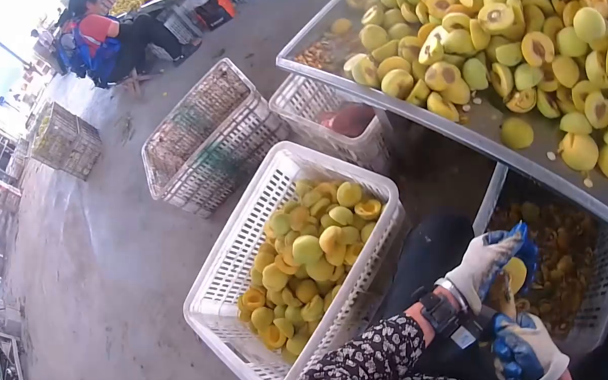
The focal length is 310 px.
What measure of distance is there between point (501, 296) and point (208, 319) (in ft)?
2.324

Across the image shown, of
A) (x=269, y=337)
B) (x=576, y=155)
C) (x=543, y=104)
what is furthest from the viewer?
(x=269, y=337)

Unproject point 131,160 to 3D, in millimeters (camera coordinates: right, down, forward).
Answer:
(-1161, -191, 1870)

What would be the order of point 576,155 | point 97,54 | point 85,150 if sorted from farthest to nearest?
point 85,150, point 97,54, point 576,155

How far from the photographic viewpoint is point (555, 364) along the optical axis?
22.8cm

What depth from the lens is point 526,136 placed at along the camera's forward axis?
16.59 inches

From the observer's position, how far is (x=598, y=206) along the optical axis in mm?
292

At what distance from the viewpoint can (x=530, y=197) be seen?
734 mm

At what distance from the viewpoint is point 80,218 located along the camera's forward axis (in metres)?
1.940

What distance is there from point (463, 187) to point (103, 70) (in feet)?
6.872

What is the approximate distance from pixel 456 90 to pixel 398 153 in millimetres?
393

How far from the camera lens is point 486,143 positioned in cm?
40.9

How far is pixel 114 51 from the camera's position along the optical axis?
157.3 cm

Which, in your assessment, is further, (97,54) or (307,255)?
(97,54)

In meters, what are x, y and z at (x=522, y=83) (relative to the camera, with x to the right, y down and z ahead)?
(0.357, -0.176, 0.402)

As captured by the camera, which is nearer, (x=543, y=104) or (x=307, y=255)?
(x=543, y=104)

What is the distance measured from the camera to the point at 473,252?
14.35 inches

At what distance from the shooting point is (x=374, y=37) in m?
0.610

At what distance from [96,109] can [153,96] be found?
1247 mm

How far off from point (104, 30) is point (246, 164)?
52.56 inches

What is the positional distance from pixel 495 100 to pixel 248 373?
2.481 ft

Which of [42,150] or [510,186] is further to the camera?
[42,150]

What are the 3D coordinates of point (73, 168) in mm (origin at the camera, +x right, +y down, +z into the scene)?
(-1791, -161, 1935)
